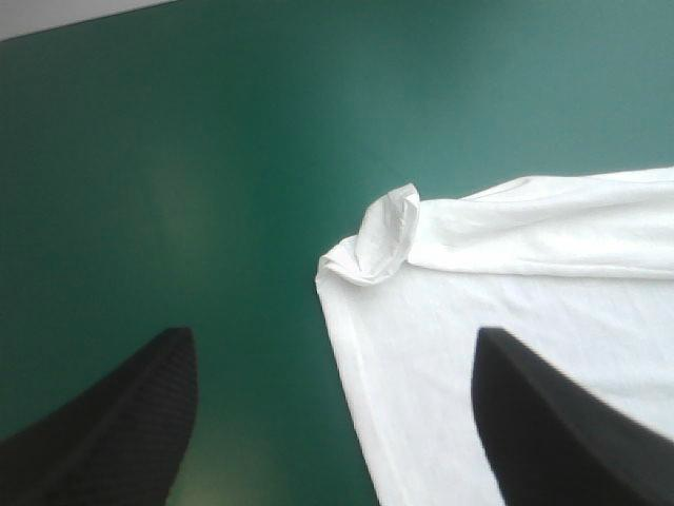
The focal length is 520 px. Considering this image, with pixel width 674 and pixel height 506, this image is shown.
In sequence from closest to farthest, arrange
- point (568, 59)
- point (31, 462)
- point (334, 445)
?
point (31, 462) → point (334, 445) → point (568, 59)

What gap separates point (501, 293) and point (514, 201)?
0.229 feet

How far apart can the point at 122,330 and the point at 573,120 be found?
38.6 centimetres

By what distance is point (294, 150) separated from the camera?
43.8 cm

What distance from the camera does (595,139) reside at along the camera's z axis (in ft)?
1.314

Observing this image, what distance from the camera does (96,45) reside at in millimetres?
508

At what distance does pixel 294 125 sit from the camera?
17.54 inches

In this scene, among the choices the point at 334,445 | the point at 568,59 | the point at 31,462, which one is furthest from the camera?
the point at 568,59

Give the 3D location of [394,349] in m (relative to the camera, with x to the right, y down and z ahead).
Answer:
(0.044, 0.087, 0.370)

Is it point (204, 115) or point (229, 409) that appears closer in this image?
point (229, 409)

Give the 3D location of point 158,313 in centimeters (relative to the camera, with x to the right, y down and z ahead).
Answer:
(-13.6, 6.7, 40.7)

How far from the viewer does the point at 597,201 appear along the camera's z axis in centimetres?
38.3

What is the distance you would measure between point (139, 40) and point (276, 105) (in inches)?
6.33

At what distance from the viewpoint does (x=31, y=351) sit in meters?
0.412

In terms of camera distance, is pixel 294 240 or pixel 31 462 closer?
pixel 31 462

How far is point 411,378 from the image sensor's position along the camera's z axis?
1.187 ft

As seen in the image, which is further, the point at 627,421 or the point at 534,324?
the point at 534,324

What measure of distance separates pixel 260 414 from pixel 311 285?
0.098m

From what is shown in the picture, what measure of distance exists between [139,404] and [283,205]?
1.105 feet

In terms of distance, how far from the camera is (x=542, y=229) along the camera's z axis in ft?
1.257

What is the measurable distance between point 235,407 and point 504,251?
0.225 m

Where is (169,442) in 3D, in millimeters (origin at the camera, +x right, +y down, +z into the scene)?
(-32, 42, 103)

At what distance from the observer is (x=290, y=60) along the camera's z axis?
1.537 ft
